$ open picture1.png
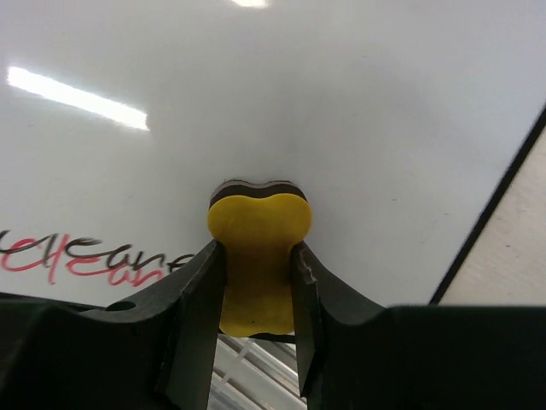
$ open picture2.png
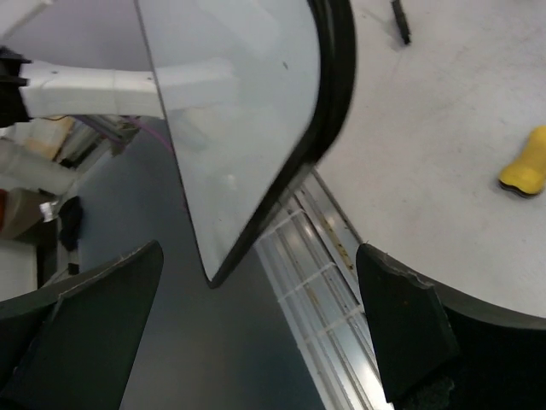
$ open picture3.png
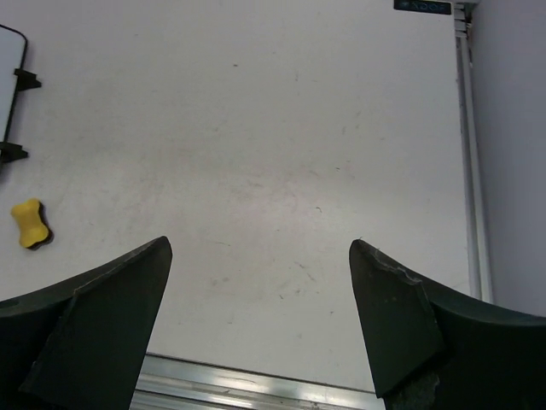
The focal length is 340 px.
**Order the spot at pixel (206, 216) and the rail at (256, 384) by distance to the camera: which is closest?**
rail at (256, 384)

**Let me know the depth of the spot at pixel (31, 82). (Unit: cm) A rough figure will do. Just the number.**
58

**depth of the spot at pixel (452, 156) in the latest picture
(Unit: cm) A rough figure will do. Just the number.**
52

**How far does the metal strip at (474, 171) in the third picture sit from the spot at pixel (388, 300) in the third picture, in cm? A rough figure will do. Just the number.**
50

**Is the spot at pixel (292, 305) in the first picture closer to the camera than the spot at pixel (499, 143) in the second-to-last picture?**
yes

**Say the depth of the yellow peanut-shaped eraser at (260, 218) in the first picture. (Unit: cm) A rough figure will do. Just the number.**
12

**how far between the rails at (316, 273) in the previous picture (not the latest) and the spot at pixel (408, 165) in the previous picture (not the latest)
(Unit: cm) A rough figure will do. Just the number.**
18

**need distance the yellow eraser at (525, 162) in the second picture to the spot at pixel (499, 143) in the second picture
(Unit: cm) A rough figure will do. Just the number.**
5

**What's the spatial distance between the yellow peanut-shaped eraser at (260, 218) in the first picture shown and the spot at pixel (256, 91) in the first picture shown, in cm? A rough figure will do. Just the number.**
5

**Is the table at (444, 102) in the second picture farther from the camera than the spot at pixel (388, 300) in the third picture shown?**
yes

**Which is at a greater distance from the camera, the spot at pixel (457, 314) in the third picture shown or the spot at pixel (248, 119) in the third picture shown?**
spot at pixel (248, 119) in the third picture shown

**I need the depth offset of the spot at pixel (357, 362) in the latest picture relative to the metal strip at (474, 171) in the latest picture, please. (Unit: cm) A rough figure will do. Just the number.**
-10

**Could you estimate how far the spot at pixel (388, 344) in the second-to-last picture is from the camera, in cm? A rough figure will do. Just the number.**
11

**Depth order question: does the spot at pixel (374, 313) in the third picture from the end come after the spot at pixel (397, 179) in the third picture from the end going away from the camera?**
no

